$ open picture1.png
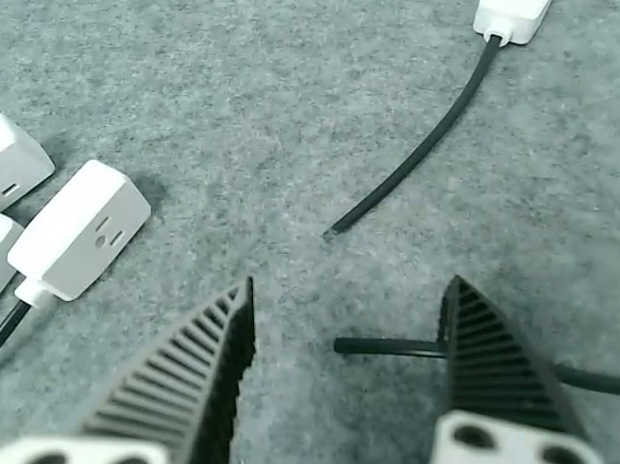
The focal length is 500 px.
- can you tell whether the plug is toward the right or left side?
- left
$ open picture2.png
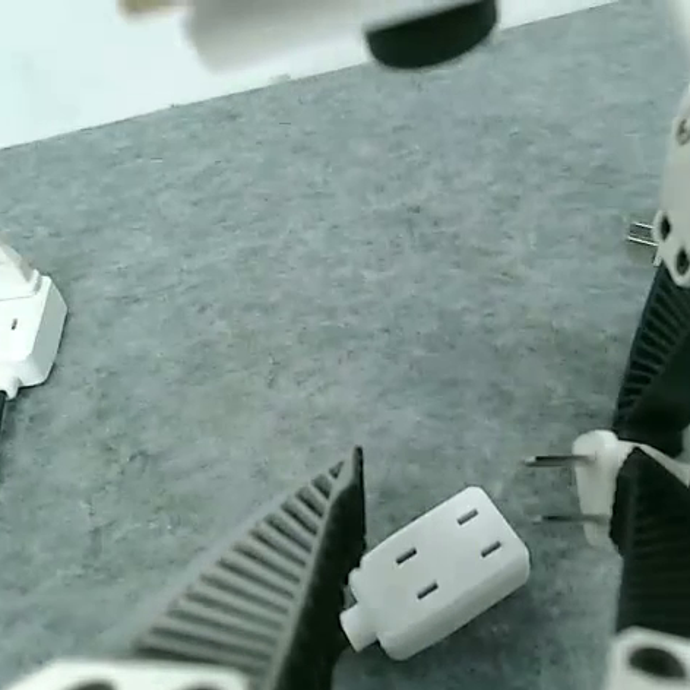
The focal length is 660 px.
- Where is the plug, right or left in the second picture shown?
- right
